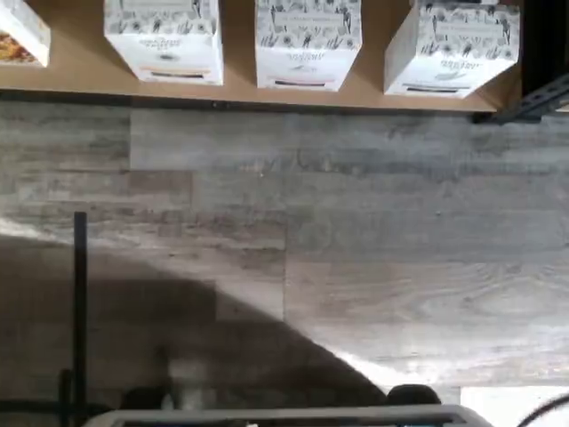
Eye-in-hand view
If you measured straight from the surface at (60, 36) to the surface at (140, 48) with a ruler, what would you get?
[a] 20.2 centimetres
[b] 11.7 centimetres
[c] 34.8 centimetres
[a]
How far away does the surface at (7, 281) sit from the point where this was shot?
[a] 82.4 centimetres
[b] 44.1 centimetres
[a]
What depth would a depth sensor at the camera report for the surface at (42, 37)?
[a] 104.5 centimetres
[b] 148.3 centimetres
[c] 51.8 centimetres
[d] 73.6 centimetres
[d]
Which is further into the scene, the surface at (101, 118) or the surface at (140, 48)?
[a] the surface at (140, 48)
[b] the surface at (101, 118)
[b]
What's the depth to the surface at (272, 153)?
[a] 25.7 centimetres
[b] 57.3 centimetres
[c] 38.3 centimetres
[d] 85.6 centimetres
[d]
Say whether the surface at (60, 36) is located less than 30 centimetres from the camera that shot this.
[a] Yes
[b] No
[b]
